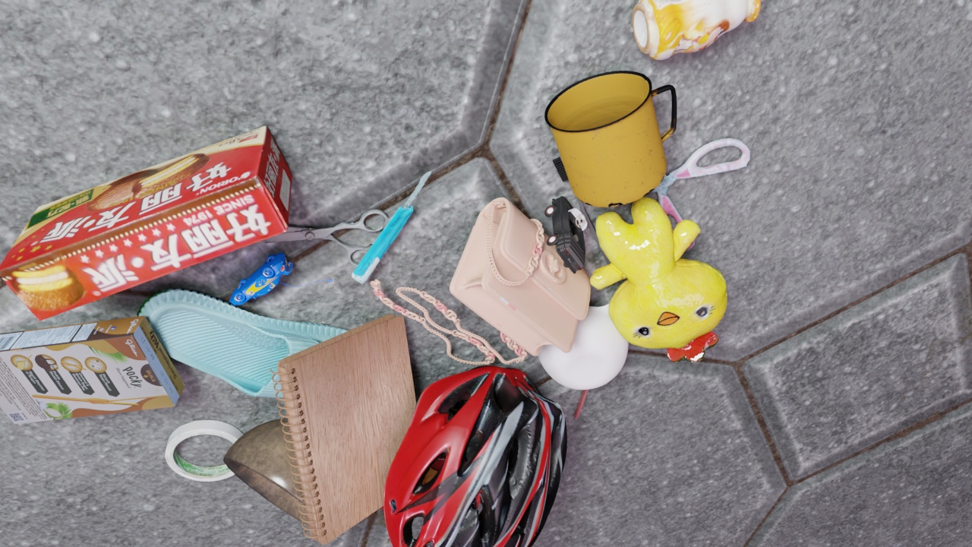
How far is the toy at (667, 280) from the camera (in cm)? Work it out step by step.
Edges: (649, 197), (649, 348)
Real size parallel to the image plane ≈ 17.1 cm
Size in the image = 348 - 197 = 151 px
Focal length ≈ 700 px
Depth = focal length × real size / size in the image = 700 × 17.1 / 151 = 79.3 cm
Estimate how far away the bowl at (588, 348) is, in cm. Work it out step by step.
Edges: (540, 364), (608, 306)
Real size parallel to the image plane ≈ 10.8 cm
Size in the image = √((608 - 540)² + (364 - 306)²) = 89 px
Depth = focal length × real size / size in the image = 700 × 10.8 / 89 = 84.9 cm
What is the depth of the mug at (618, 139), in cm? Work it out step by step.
Edges: (612, 71), (612, 206)
Real size parallel to the image plane ≈ 13.0 cm
Size in the image = 206 - 71 = 135 px
Depth = focal length × real size / size in the image = 700 × 13.0 / 135 = 67.4 cm
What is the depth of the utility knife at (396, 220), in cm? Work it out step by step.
Edges: (431, 172), (356, 281)
Real size parallel to the image plane ≈ 13.8 cm
Size in the image = √((431 - 356)² + (281 - 172)²) = 132 px
Depth = focal length × real size / size in the image = 700 × 13.8 / 132 = 73.2 cm
